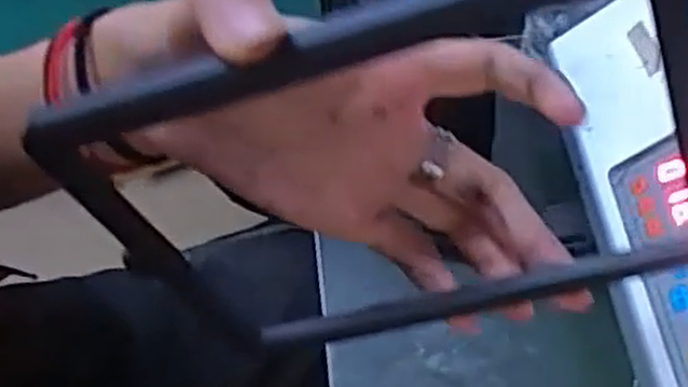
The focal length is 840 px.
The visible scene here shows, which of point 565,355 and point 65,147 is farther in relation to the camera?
point 565,355

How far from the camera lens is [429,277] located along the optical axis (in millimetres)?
283

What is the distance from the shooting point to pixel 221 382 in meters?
0.60

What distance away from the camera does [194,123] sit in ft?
0.92

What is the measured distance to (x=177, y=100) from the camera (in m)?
0.20

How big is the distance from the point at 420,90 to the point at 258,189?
67 mm

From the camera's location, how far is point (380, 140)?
0.26 metres

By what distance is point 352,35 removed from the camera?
18.7 cm

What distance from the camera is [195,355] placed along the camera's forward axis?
23.19 inches

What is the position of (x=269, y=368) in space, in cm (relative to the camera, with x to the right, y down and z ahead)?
(-5.3, 12.6, 61.8)

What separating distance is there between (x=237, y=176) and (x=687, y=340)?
19.0 centimetres

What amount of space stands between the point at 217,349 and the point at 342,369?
0.647 feet

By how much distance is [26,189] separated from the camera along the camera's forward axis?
0.39 m

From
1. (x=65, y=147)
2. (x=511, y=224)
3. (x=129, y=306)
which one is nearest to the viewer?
(x=65, y=147)

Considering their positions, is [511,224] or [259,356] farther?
[259,356]

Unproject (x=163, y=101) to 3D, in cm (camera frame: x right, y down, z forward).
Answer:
(-4.2, -2.2, 20.6)

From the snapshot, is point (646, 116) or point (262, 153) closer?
point (262, 153)

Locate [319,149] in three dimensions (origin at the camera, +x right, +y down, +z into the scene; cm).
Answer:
(-0.7, -1.4, 26.8)

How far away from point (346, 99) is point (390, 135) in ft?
0.06

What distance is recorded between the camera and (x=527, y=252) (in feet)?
0.88

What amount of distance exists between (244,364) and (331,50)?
17.40 inches

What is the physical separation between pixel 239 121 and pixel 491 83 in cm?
8.1

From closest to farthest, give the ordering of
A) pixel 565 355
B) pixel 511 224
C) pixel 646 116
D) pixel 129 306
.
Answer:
pixel 511 224, pixel 646 116, pixel 565 355, pixel 129 306
